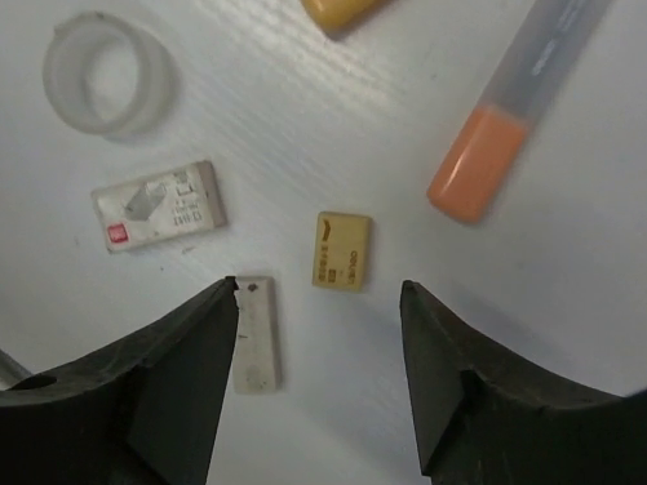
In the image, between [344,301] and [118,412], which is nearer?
[118,412]

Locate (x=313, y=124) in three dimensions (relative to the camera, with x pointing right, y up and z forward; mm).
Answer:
(-4, 51, 220)

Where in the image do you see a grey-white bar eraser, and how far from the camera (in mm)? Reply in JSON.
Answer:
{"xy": [256, 333], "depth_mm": 233}

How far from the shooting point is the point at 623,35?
0.633 ft

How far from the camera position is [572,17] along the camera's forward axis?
18.3 centimetres

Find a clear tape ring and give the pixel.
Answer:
[106, 75]

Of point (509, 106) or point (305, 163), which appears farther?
point (305, 163)

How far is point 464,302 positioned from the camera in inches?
8.75

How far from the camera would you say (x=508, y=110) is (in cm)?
19.1

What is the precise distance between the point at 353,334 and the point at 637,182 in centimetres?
13.6

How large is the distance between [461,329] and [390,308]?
4.91 inches

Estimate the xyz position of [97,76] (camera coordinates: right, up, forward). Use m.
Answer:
(-0.104, 0.077, 0.233)

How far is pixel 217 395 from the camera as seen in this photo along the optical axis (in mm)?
130

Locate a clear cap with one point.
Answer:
[532, 78]

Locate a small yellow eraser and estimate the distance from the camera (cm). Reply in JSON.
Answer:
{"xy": [341, 250], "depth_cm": 21.7}

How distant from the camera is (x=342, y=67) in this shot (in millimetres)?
214

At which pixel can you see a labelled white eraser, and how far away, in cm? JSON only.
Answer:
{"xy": [158, 207], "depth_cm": 22.3}

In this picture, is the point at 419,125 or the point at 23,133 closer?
the point at 419,125

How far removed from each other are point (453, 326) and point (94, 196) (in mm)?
183

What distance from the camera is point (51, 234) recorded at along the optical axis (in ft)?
0.824

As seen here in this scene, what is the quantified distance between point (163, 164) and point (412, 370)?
0.161 m

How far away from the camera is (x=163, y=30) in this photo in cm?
22.4
